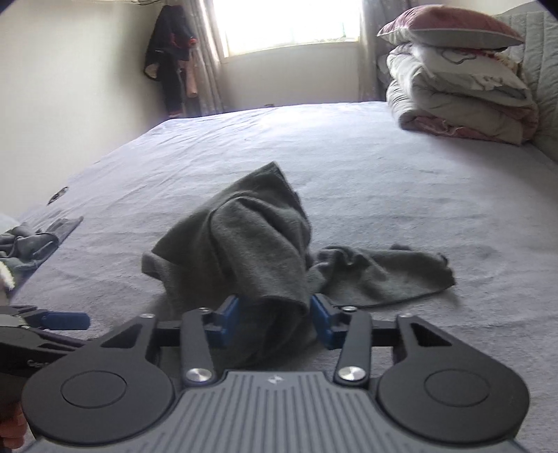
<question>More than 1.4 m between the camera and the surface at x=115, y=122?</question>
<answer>yes</answer>
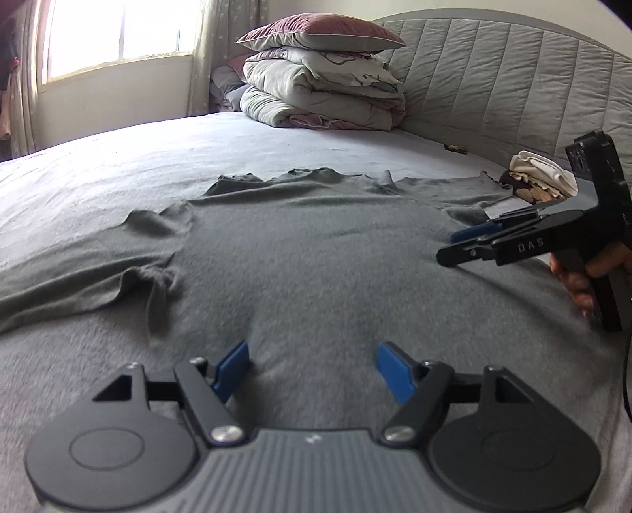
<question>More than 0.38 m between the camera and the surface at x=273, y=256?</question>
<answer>no</answer>
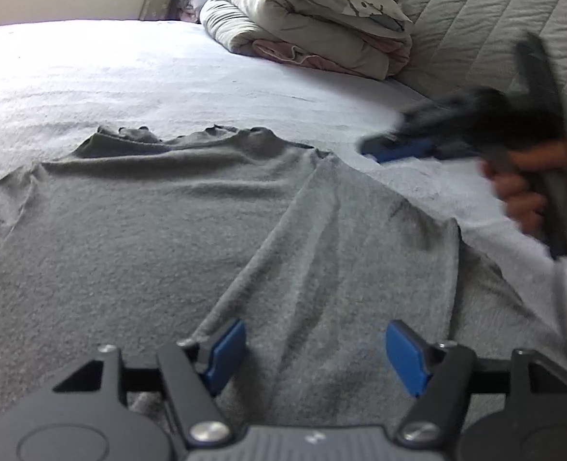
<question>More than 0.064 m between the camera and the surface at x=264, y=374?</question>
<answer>yes</answer>
